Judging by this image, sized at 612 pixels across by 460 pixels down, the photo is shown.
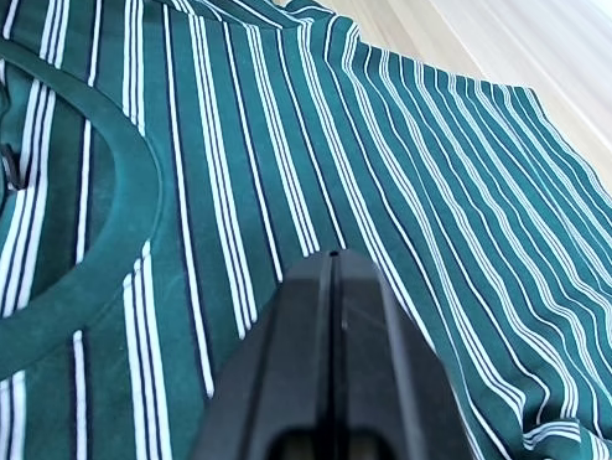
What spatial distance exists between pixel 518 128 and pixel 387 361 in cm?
34.5

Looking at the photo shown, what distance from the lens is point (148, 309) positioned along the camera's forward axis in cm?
14.4

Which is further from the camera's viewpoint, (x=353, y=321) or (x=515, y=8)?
(x=515, y=8)

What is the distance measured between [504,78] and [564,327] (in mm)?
279

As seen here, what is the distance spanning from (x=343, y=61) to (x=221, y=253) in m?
0.202

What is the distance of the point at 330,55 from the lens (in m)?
0.289

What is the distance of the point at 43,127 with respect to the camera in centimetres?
16.8

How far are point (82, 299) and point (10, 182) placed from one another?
2.31 inches

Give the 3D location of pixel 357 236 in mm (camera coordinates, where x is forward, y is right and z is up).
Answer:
(199, 27, -3)

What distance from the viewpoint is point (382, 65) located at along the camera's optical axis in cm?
31.2

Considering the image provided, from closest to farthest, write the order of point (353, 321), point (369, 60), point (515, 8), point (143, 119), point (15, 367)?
point (353, 321) → point (15, 367) → point (143, 119) → point (369, 60) → point (515, 8)

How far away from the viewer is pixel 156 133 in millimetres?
188

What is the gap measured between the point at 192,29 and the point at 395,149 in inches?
6.14

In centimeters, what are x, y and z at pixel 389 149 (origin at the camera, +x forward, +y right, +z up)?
(25.4, 5.6, 5.4)

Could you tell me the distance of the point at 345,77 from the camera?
0.284 metres

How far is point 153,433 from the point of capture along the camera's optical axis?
0.400ft

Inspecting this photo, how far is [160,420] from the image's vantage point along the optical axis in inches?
4.91

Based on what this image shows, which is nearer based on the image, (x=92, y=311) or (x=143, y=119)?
(x=92, y=311)

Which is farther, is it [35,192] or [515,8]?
[515,8]

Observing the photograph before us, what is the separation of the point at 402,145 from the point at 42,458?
9.64 inches

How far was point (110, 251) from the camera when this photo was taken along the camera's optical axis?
0.150 m

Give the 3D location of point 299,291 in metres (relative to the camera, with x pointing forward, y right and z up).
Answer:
(0.074, -0.001, -0.012)

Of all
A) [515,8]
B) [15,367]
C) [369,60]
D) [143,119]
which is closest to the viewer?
[15,367]
